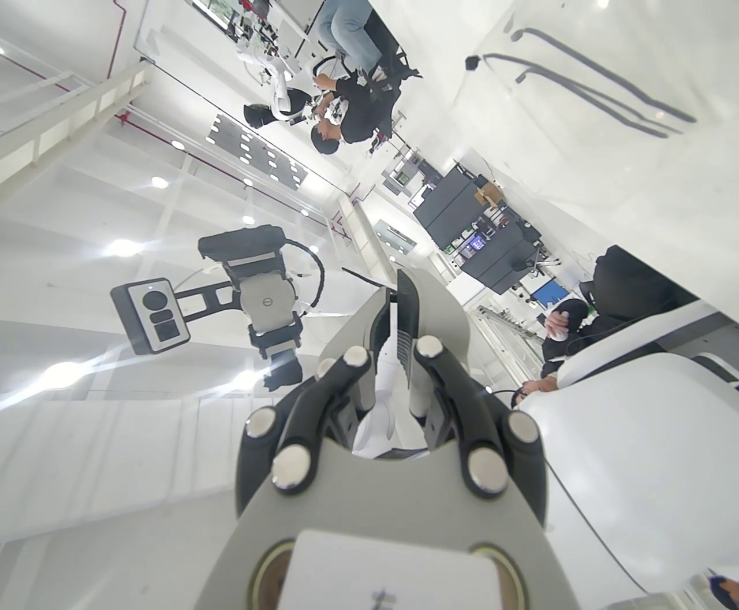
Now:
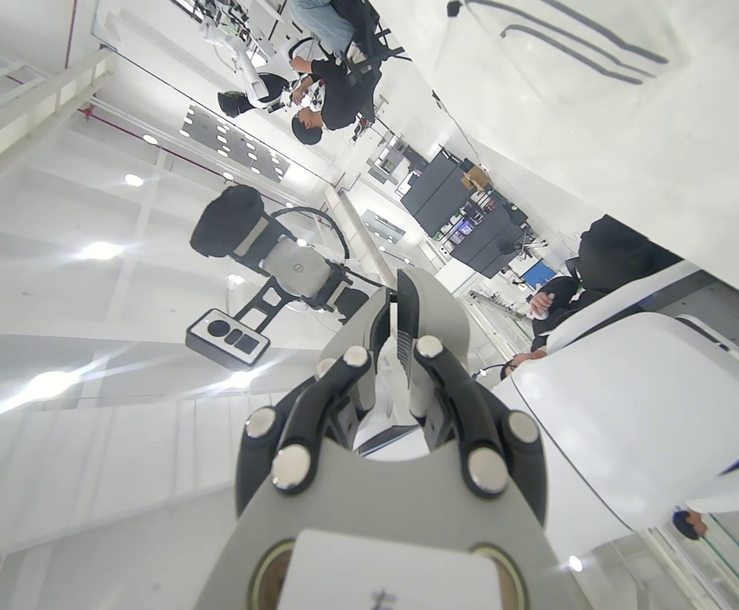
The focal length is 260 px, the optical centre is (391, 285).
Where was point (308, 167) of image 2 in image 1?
[325, 177]
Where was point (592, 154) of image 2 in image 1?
[611, 194]
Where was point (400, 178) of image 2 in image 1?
[414, 191]
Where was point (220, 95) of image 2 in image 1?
[246, 106]
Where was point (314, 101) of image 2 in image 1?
[334, 115]
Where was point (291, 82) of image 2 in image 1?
[313, 97]
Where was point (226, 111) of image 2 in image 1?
[250, 122]
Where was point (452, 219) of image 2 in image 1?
[464, 233]
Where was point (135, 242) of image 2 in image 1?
[155, 241]
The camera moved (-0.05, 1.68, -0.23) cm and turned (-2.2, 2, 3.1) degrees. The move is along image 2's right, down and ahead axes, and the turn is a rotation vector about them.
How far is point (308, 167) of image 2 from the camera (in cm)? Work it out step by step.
Match in image 1: (325, 177)
Lens distortion: small
Corrected for the turn = (325, 177) rotated by (2.2, -2, -3.1) degrees = (308, 168)
Disparity in y = 168 - 167 = 1 px, too small to triangulate
Depth ≈ 648.1 cm
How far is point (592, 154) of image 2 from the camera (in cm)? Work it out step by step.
Match in image 1: (611, 194)
Lens distortion: small
Corrected for the turn = (611, 194) rotated by (2.2, -2, -3.1) degrees = (594, 174)
Disparity in y = 174 - 154 = 20 px
Pixels from centre = 174 - 285 = -111 px
Depth = (focal length * move down - pixels from centre * move ahead) / disparity = (260 * 1.68 - (-111) * (-0.23)) / 20 = (436.8 - 25.53) / 20 = 411.27 / 20 = 20.6 cm
